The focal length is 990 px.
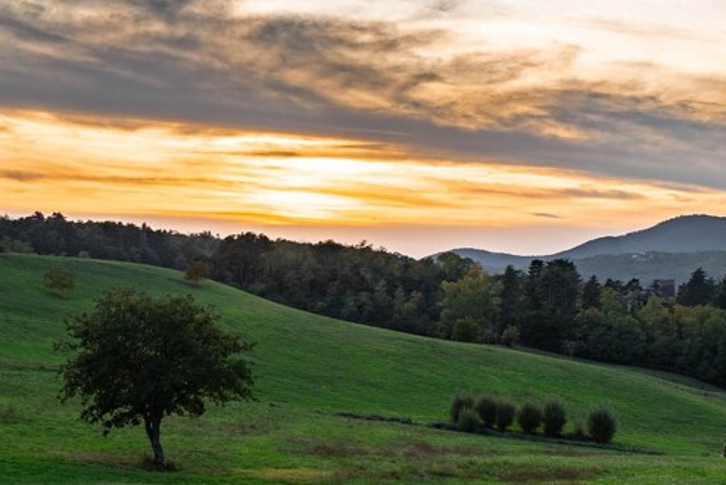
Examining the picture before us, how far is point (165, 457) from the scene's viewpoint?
5682cm

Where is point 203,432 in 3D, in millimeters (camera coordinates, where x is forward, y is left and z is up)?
(68712, 9490, -11863)

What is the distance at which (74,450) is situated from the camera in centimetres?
5752

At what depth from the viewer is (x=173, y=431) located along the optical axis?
68736mm

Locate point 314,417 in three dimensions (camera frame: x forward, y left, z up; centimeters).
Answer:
(8220, 318, -1348)

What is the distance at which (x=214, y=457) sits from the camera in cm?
5883

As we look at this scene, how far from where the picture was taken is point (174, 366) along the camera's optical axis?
183 feet

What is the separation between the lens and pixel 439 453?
227 ft

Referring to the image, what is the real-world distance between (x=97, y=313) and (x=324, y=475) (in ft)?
49.3

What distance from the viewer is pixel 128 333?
5640cm

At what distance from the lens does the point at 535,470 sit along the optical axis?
58906mm

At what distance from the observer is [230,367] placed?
57142mm

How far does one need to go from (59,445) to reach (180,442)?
7571mm

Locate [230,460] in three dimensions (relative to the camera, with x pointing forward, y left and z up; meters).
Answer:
(58.26, 6.64, -11.61)

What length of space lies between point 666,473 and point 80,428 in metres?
34.5

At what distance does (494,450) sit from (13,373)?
35.5 meters
